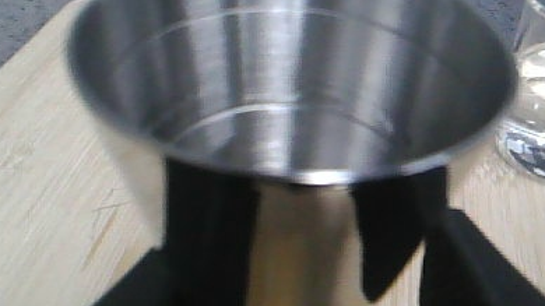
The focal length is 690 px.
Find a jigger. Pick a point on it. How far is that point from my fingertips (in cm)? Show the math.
Where the fingertips would meet: pixel (323, 254), depth ≈ 11.6 cm
Jigger: pixel (287, 97), depth ≈ 10.4 cm
Ahead = object depth - fingertip depth = 10.4 - 11.6 = -1.2 cm
Right of the fingertips ≈ -0.6 cm
Down from the fingertips ≈ -2.7 cm
Distance = √(ahead² + right² + down²) = √((-1.2)² + (-0.6)² + (-2.7)²) = 3.0 cm
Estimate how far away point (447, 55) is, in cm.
8.5
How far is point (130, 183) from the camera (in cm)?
6.7
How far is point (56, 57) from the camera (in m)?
0.275
